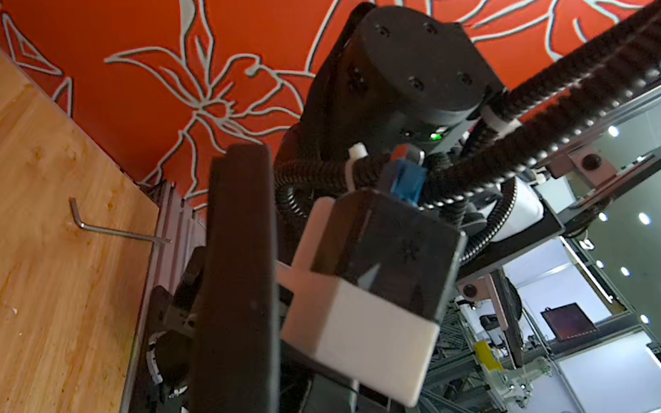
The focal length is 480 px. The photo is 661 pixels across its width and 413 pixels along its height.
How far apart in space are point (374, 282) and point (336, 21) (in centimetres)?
61.1

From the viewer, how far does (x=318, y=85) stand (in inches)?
8.88

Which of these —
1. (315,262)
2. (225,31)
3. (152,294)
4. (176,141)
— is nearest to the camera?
(315,262)

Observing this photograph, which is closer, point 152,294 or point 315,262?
point 315,262

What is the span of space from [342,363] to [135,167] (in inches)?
28.54

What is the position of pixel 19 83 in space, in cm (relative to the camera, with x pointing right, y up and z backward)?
(-40.1, 14.9, -54.1)

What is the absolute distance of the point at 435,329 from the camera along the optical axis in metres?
0.131

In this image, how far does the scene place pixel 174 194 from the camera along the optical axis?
79.0 centimetres

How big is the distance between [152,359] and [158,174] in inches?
13.08

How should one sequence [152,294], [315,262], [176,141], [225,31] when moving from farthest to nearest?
1. [176,141]
2. [225,31]
3. [152,294]
4. [315,262]

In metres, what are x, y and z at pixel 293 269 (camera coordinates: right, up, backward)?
(-0.012, -0.018, -0.150)

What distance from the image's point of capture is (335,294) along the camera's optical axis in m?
0.124

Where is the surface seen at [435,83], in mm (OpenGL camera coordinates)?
(39, 47, -208)

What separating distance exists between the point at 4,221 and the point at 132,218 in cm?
21.6

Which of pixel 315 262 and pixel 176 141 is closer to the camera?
pixel 315 262

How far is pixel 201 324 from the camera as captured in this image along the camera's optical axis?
2.43 inches

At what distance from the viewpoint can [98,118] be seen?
2.286 feet

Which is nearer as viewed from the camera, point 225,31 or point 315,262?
point 315,262

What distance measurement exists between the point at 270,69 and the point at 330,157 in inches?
20.37

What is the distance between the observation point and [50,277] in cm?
46.3

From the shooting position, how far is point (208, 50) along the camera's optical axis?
26.25 inches

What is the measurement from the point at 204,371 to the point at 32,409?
43.5 cm

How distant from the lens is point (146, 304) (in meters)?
0.594
